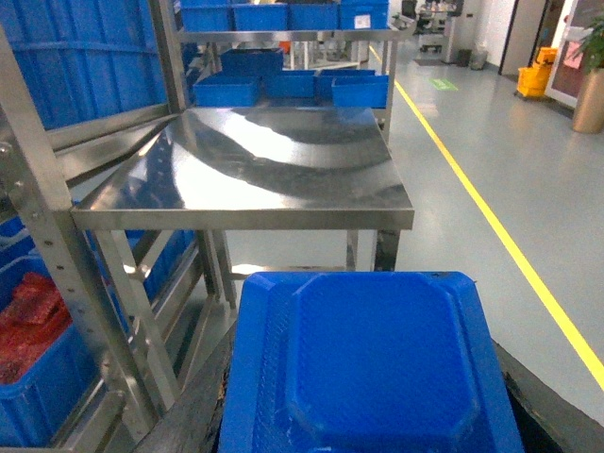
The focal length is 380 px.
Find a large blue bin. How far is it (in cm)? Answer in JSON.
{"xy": [368, 362], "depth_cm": 6.5}
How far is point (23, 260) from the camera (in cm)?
106.9
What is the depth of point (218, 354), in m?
0.07
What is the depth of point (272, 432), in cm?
6.0
